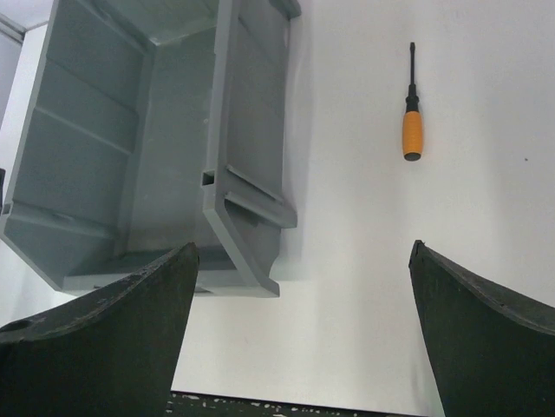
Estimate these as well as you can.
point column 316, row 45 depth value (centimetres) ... 51.6
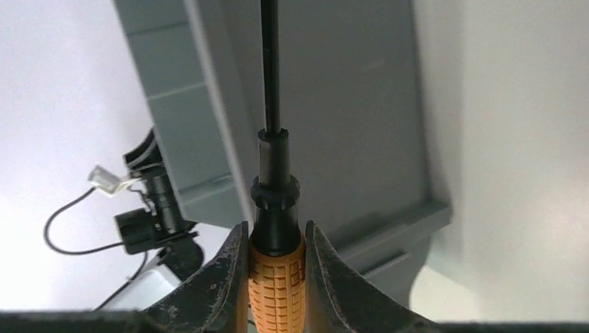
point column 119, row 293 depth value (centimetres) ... 67.1
